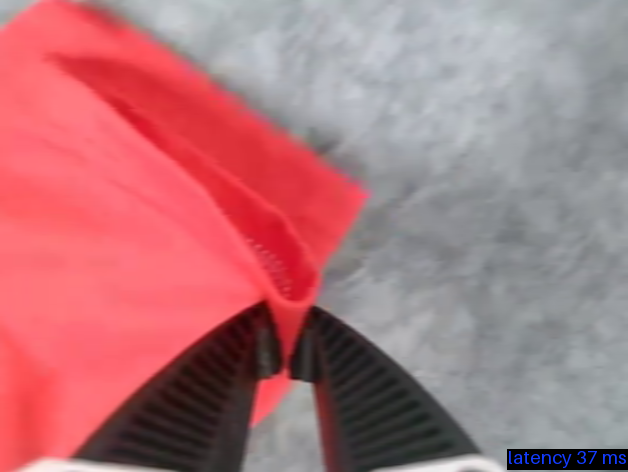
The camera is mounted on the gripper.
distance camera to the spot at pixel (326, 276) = 176 mm
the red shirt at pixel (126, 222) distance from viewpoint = 152 mm
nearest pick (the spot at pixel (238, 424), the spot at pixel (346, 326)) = the spot at pixel (238, 424)
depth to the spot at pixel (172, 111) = 146 mm
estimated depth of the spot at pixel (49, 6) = 140 mm
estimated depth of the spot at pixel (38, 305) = 157 mm
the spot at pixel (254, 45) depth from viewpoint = 149 mm
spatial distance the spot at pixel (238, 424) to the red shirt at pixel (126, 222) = 78 mm
